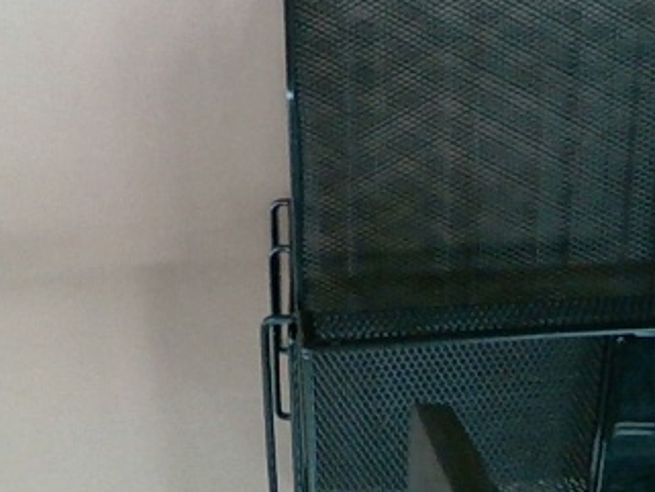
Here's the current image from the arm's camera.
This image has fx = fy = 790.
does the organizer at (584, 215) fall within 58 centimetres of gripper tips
Yes.
